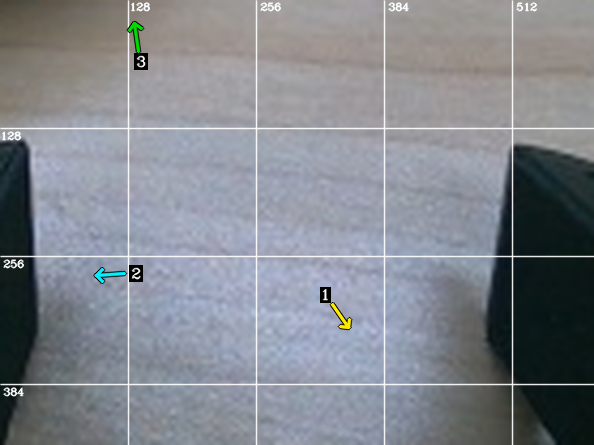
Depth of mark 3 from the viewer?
12.8 cm
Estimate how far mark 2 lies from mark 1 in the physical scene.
3.1 cm
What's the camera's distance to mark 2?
11.1 cm
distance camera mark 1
11.2 cm
